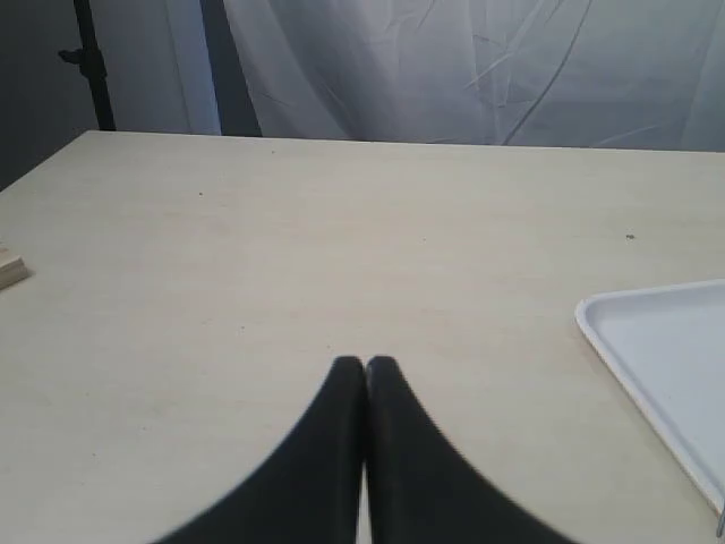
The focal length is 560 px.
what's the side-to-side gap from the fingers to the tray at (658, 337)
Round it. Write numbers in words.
right by twenty centimetres
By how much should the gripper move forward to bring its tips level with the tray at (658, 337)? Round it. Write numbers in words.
twenty-three centimetres
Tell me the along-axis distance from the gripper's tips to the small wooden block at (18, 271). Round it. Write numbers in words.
twenty-nine centimetres
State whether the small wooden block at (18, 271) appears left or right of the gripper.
left
